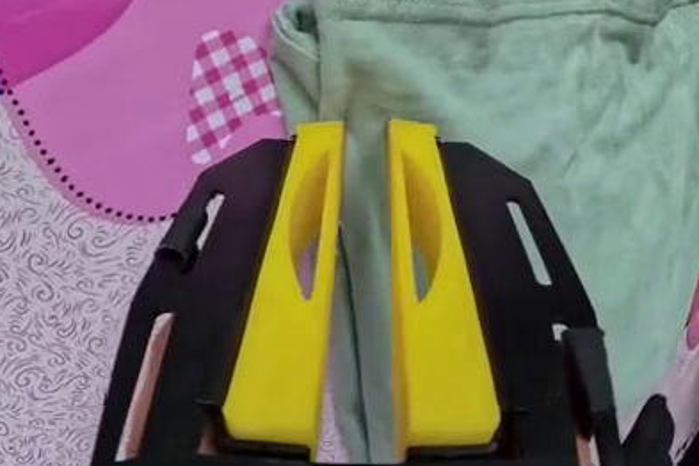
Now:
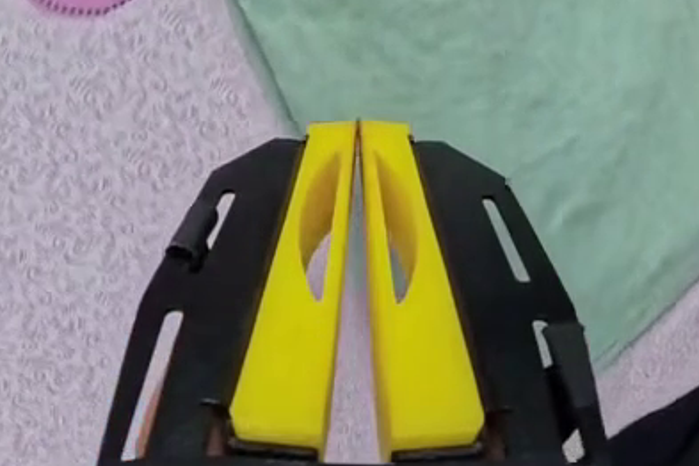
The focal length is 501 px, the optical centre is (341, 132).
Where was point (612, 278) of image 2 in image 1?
hidden
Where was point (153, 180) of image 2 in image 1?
hidden
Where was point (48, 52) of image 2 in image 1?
[85, 259]
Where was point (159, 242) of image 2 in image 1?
hidden
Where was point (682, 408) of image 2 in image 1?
out of view
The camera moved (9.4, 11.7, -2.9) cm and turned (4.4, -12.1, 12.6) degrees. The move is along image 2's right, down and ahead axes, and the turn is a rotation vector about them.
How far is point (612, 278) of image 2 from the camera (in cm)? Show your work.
Match in image 1: hidden, so can't triangulate
Estimated depth ≈ 29.3 cm
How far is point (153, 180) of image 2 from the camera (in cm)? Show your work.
Match in image 1: hidden, so can't triangulate
Estimated depth ≈ 22.8 cm
